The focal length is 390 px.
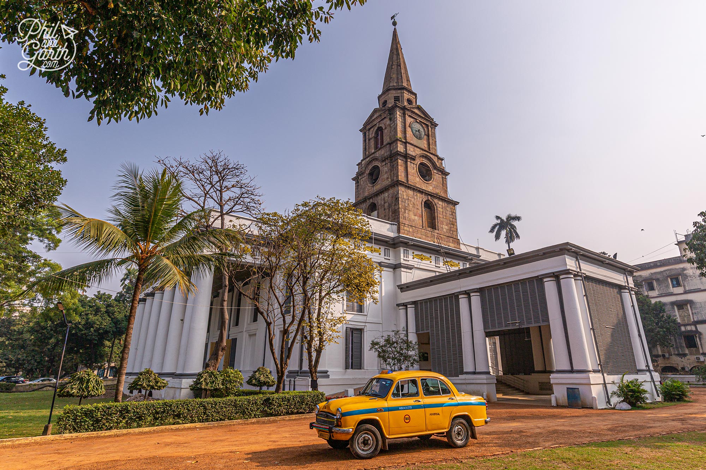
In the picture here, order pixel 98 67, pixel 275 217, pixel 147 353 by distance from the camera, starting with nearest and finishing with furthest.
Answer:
pixel 98 67
pixel 275 217
pixel 147 353

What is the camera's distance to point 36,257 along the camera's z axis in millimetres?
25297

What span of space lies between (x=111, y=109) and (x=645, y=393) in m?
22.6

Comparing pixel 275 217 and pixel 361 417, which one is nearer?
pixel 361 417

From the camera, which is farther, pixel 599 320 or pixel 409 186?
pixel 409 186

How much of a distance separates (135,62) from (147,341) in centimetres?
2743

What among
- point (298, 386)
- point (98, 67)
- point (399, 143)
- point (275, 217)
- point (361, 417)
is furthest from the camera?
point (399, 143)

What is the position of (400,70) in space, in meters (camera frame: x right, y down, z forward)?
(4.63, -16.07, 37.88)

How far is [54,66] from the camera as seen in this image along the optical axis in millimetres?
6164

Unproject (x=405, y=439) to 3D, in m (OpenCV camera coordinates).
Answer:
(1.39, 5.42, 10.28)

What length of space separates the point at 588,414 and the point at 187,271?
16441 mm

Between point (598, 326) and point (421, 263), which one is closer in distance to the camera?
point (598, 326)

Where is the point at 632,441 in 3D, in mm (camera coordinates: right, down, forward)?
(6756, 5009, 9406)

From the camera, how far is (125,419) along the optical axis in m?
12.3

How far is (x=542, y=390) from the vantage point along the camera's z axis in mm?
26609

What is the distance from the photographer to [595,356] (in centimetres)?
1783

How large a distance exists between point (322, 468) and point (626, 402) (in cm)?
1626

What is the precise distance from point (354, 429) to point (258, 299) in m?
15.8

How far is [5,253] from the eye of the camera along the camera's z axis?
2353 centimetres

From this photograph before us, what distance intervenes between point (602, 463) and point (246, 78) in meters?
10.4

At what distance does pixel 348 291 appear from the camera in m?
20.1

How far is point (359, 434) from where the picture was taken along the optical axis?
793 centimetres

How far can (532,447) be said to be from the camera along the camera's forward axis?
29.3ft
